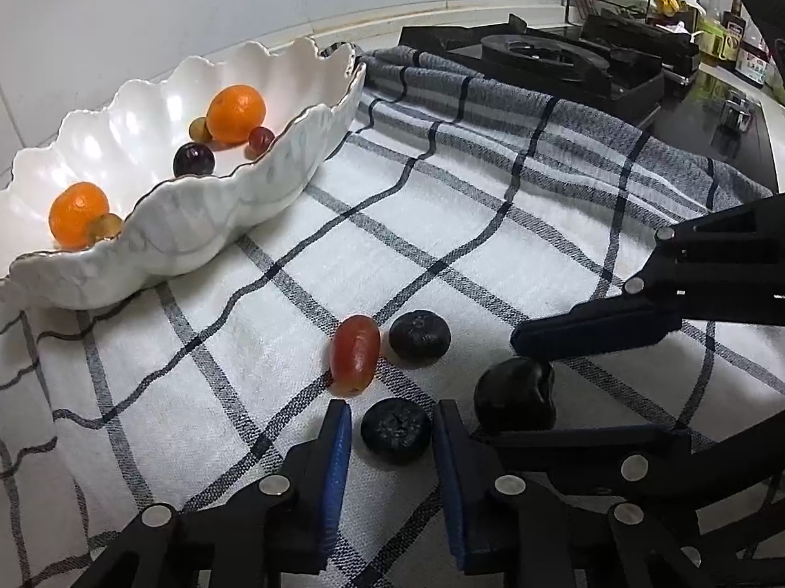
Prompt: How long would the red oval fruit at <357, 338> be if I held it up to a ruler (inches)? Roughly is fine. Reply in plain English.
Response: Lengthwise, the red oval fruit at <357, 338> comes in at around 1 in.

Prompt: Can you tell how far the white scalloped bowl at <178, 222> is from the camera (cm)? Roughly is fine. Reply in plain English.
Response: Looking through the camera, the white scalloped bowl at <178, 222> is about 13 cm away.

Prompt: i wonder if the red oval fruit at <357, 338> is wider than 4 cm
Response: Nope.

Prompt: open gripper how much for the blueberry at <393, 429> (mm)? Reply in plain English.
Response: A grasp on the blueberry at <393, 429> requires a jaw opening of about 22 mm.

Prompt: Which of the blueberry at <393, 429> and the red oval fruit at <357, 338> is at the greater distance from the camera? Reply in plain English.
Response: Ranking the blueberry at <393, 429> and the red oval fruit at <357, 338> by depth, the farther comes out as the red oval fruit.

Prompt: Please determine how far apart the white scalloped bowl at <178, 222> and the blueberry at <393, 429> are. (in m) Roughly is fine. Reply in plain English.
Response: The white scalloped bowl at <178, 222> and the blueberry at <393, 429> sit about 0.10 m from each other.

